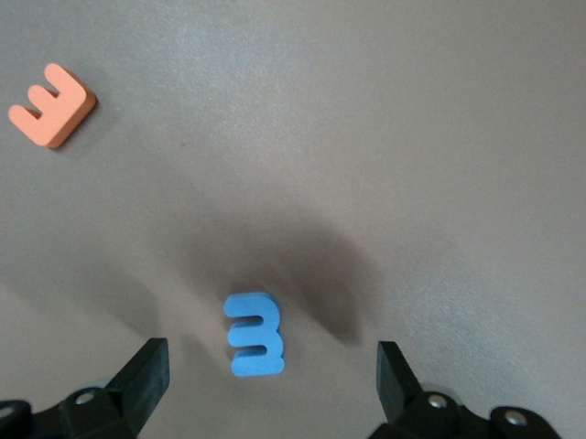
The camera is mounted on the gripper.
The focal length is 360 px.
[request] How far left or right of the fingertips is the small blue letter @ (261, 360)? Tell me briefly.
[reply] 5 mm to the left, roughly.
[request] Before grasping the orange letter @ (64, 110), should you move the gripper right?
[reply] No
